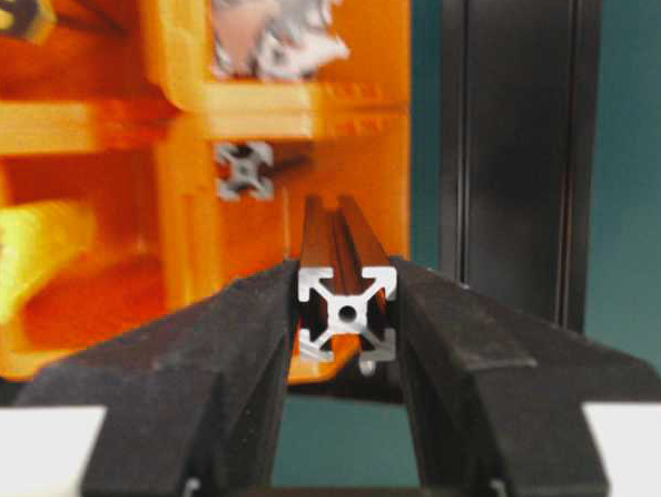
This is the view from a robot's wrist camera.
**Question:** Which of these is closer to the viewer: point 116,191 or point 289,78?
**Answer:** Going with point 289,78.

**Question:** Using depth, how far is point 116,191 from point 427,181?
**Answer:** The distance is about 7 inches.

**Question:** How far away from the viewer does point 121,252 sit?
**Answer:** It's 17 inches away.

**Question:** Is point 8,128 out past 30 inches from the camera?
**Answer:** No

